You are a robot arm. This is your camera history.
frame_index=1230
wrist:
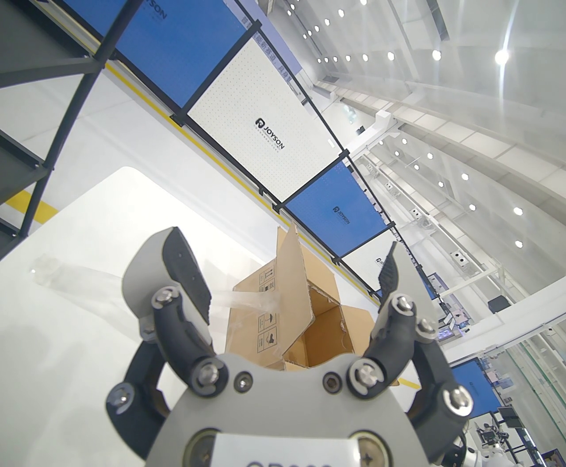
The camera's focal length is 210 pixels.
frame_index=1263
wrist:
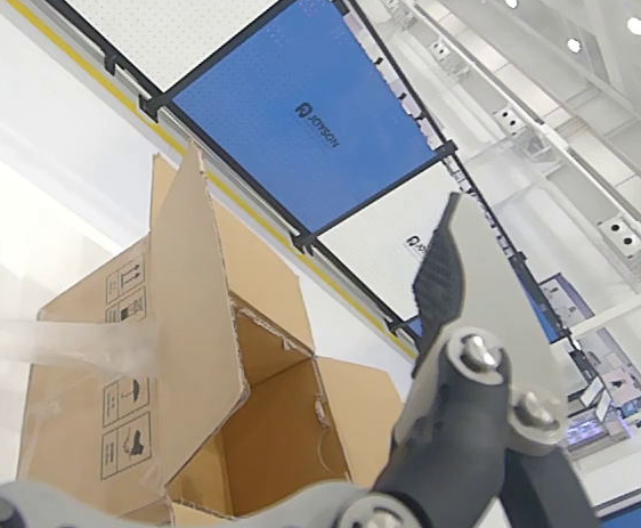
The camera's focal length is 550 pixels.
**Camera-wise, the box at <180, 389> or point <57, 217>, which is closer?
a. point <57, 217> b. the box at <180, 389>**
b. the box at <180, 389>

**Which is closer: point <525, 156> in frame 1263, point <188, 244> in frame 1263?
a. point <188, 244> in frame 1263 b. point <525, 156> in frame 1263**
a. point <188, 244> in frame 1263

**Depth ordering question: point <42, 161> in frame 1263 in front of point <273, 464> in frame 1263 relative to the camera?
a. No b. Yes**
a. No

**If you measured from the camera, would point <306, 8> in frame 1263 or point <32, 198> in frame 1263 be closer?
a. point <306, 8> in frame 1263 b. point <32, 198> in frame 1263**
b. point <32, 198> in frame 1263

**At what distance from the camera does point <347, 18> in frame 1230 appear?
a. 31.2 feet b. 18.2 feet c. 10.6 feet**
b. 18.2 feet

